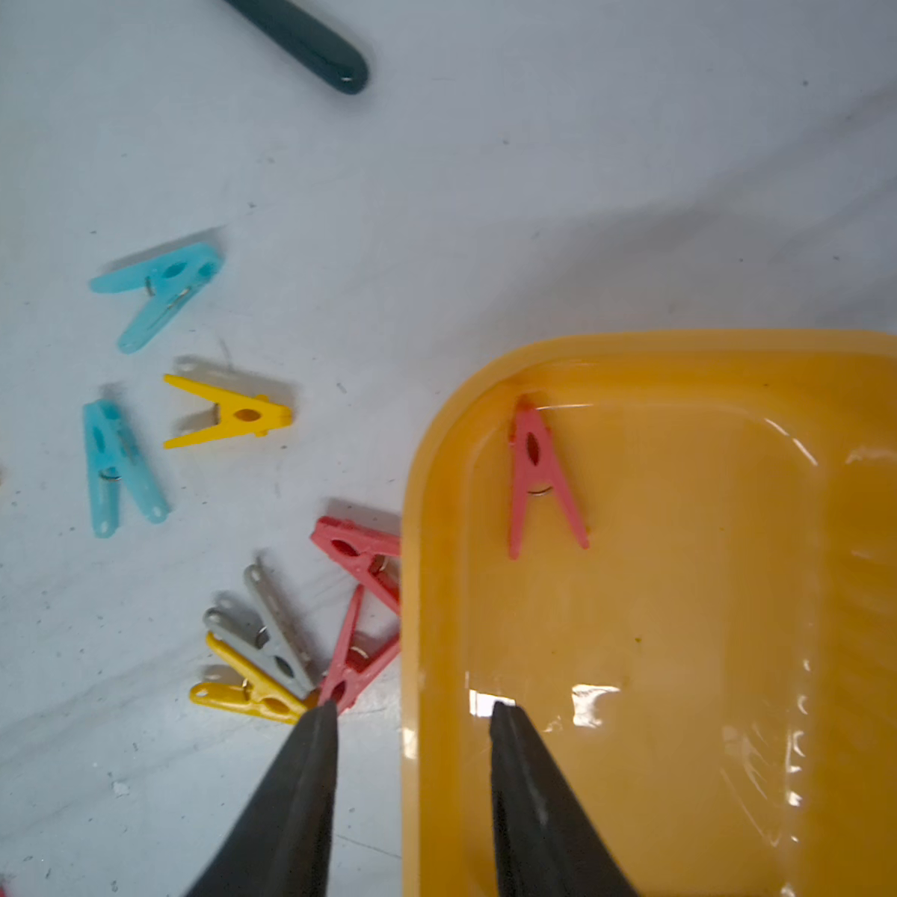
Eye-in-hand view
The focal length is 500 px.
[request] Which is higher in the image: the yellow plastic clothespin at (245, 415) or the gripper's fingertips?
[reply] the yellow plastic clothespin at (245, 415)
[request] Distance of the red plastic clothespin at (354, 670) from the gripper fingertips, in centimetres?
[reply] 12.1
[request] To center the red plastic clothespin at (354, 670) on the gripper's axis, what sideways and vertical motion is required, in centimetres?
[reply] left by 2.7 and down by 8.2
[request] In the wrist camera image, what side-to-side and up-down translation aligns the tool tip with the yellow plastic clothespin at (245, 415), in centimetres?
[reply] left by 7.3 and up by 0.6
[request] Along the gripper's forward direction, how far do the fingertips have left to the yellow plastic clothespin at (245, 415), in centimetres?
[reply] 12.9
